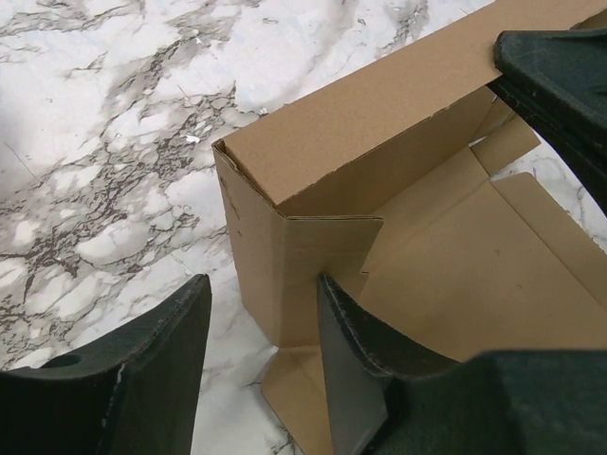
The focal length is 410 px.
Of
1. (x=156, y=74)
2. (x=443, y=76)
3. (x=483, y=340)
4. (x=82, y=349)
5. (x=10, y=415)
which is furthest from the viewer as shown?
(x=156, y=74)

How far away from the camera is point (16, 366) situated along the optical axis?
19.4cm

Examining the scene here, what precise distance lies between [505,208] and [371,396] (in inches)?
10.52

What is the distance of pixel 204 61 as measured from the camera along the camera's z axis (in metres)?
0.294

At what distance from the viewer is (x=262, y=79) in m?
0.299

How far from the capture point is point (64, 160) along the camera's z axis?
0.240 metres

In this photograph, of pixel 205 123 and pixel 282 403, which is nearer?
pixel 282 403

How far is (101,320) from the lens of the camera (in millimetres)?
211

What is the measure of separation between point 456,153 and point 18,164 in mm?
284

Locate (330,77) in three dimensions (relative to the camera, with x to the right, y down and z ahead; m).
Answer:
(0.020, -0.114, 0.315)

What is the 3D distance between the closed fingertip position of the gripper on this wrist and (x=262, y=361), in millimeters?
92

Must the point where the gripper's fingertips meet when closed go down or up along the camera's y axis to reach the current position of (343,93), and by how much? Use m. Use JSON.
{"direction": "up", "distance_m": 0.064}

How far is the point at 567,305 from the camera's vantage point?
0.895ft

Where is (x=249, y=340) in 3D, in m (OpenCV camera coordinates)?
(-0.030, 0.063, 0.226)

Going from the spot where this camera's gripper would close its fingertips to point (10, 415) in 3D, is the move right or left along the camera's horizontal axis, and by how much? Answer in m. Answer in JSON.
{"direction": "left", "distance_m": 0.017}

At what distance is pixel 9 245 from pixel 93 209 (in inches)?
1.84

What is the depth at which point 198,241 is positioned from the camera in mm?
241

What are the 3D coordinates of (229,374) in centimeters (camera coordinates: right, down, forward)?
(-3.9, 7.9, 21.6)

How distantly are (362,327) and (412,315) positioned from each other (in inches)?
6.62

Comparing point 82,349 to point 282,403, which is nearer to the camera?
point 82,349

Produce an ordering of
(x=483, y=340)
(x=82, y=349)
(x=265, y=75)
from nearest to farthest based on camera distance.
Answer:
1. (x=82, y=349)
2. (x=483, y=340)
3. (x=265, y=75)

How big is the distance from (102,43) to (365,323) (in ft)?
0.927

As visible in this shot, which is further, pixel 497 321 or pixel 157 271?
pixel 497 321

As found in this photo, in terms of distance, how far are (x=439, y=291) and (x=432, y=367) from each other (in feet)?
0.659

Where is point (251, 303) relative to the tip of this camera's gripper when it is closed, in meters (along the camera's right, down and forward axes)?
(-0.011, 0.018, 0.058)

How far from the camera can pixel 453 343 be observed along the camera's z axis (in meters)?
0.250

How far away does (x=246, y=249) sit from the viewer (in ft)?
0.516
